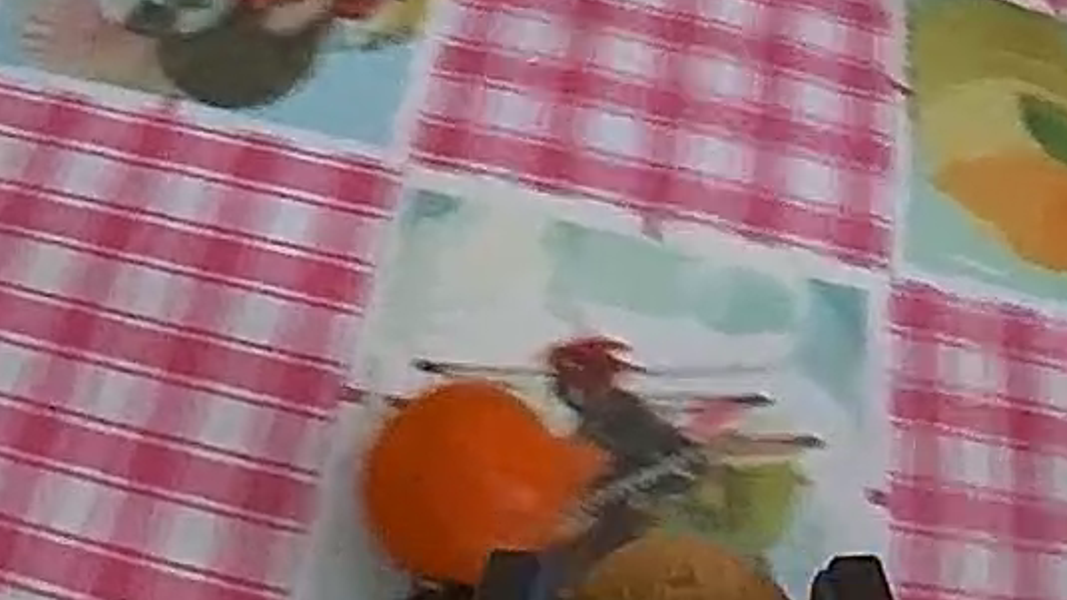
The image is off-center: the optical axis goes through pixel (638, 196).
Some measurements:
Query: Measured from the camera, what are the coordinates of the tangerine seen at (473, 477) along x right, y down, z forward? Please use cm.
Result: (-3.5, 3.8, 21.6)
